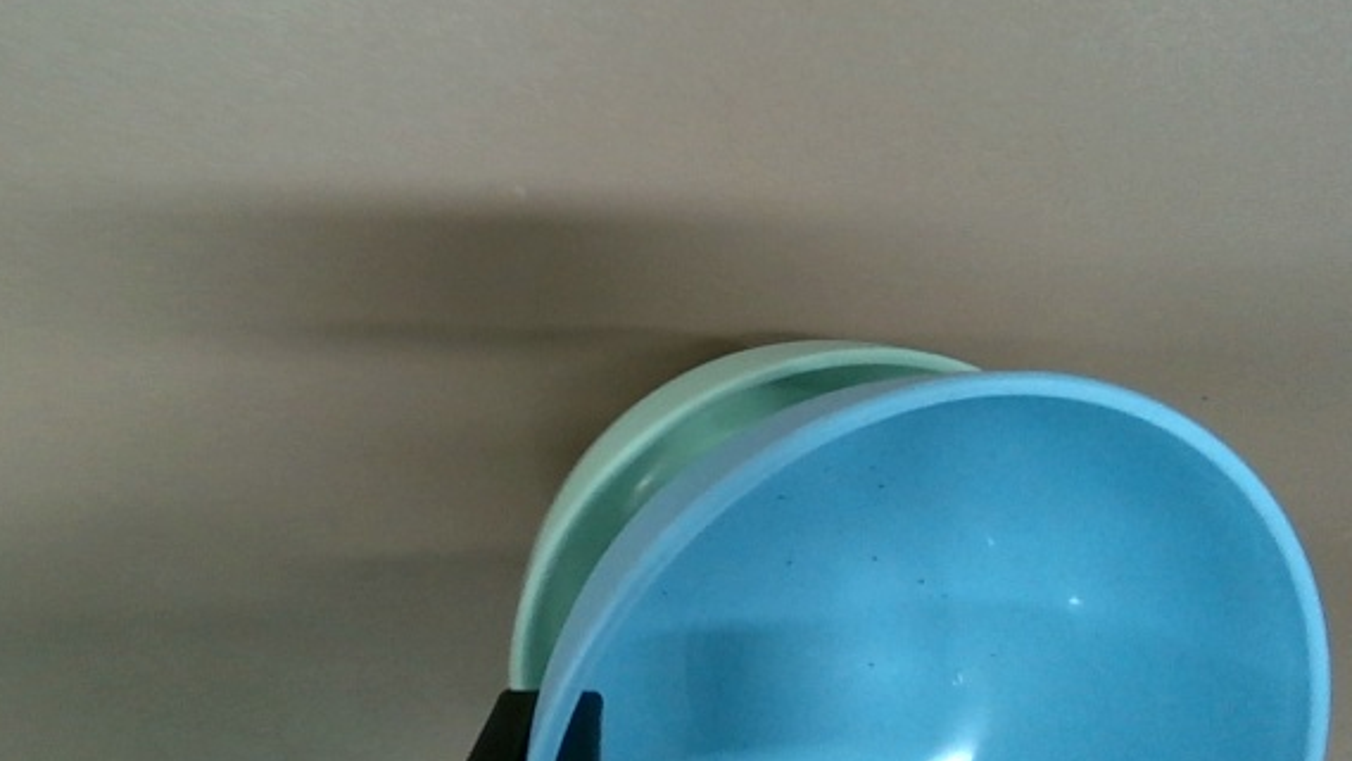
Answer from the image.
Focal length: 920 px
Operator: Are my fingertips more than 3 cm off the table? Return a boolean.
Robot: True.
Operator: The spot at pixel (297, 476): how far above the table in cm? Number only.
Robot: 0.0
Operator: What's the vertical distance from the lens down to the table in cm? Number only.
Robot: 20.7
